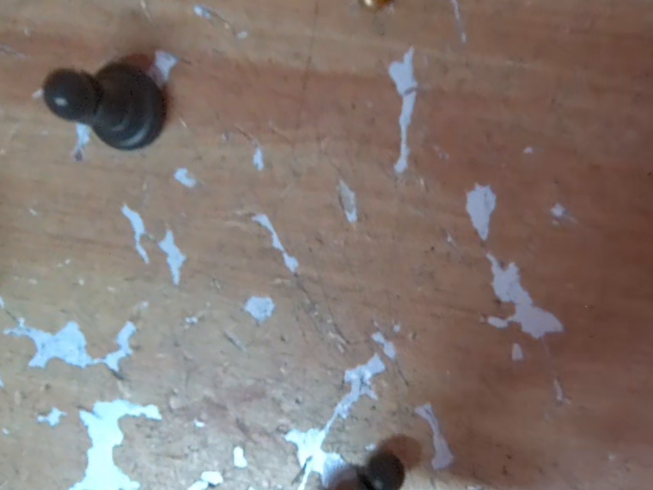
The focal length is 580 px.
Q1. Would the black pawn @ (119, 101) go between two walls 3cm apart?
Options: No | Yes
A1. Yes

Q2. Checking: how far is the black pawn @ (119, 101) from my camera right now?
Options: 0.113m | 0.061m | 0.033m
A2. 0.113m

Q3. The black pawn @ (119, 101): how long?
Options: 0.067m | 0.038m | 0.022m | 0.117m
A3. 0.022m

